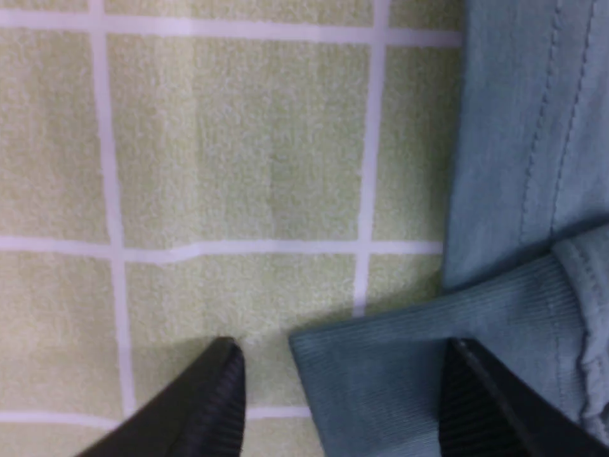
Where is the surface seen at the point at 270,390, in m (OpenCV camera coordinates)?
(-0.007, 0.034, 0.121)

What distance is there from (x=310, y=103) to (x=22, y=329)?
71mm

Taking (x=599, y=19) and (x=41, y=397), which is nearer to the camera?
(x=599, y=19)

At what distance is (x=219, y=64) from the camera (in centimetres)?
9.9

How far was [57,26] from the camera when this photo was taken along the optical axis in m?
0.10

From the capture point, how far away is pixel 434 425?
12.2 centimetres

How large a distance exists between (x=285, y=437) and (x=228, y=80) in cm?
7.6

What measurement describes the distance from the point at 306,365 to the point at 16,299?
57 mm

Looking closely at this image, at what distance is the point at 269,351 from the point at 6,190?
2.26 inches

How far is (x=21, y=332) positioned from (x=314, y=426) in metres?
0.06

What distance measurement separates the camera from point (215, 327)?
0.379 ft

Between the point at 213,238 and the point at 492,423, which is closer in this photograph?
the point at 492,423

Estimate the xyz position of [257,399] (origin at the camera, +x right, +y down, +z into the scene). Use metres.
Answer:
(-0.010, 0.036, 0.122)

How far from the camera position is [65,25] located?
0.312ft

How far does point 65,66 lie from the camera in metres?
0.10

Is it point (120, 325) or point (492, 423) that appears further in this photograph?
point (120, 325)

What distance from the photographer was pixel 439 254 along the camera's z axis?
0.369ft

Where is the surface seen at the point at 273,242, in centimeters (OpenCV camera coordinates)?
(-0.6, 0.3, 11.0)

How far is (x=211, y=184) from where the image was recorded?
10.6 centimetres

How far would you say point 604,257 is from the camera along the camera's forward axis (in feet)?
0.35

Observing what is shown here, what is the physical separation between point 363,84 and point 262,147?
0.02 metres
